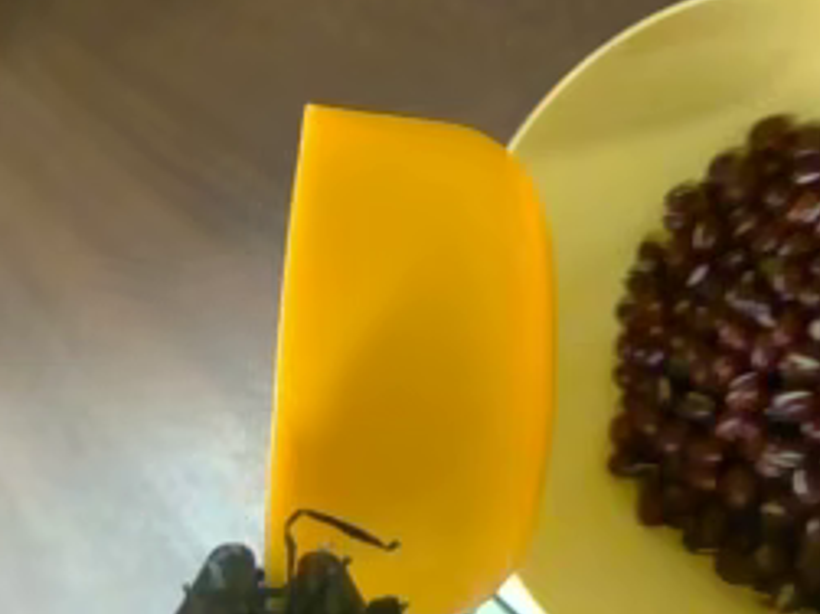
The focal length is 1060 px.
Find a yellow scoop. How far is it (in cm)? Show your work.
Position in the image: (410, 442)
Edge pixels: (277, 355), (551, 376)
Apparent span = √((551 - 277)² + (376 - 355)²) = 275 px
Actual span ≈ 3.0 cm
Distance = focal length · actual span / apparent span = 1060 · 3.0 / 275 = 11.6 cm
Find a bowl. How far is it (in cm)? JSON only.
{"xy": [808, 47], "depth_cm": 18.1}
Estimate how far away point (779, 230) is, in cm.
20.2
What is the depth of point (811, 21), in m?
0.174
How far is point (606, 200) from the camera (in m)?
0.221
